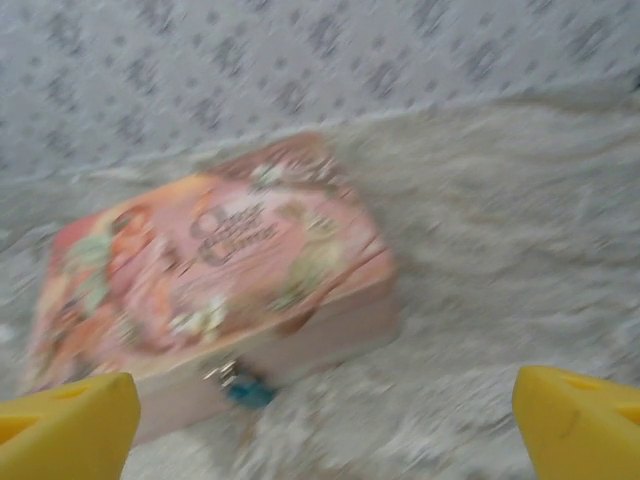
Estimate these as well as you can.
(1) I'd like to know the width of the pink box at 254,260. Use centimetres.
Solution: 24.1 centimetres
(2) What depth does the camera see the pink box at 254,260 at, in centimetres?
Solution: 26.4 centimetres
